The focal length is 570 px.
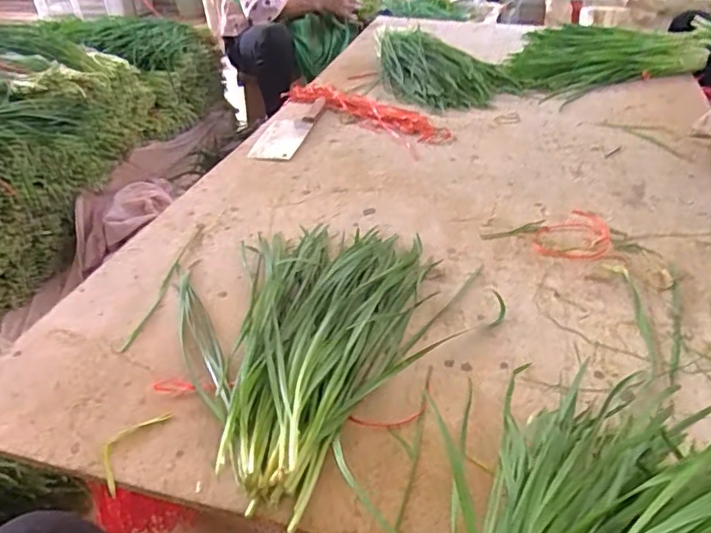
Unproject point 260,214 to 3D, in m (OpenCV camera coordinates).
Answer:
(-0.150, -0.081, 0.899)

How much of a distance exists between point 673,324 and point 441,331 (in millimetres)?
264

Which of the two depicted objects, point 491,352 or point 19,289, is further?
point 19,289

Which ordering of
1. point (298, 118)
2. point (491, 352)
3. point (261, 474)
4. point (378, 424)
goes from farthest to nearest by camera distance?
point (298, 118)
point (491, 352)
point (378, 424)
point (261, 474)

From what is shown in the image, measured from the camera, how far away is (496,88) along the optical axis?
129.8 cm

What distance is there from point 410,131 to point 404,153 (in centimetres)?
9.8

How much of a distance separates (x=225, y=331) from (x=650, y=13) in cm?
211.6

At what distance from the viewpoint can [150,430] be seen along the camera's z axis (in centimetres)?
55.4

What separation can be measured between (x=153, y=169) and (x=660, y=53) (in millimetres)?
1345

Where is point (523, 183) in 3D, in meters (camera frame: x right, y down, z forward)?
(0.281, -0.138, 0.955)

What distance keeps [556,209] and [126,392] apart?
655 millimetres

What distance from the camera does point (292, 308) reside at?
653 millimetres

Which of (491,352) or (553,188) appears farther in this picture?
(553,188)

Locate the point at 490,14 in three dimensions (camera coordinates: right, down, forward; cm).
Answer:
(52.1, -97.6, 220.9)

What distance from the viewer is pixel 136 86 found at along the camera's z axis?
5.075ft

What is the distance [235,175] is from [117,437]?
0.577m

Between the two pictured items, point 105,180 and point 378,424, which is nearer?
point 378,424

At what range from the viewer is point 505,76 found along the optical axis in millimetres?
1347

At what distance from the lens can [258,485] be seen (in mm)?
480

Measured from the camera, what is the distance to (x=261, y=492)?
1.572 feet

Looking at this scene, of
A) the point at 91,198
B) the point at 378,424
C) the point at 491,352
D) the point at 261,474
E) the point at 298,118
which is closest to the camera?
the point at 261,474

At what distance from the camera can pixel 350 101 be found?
1.237m

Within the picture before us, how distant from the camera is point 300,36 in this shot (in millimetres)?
1928
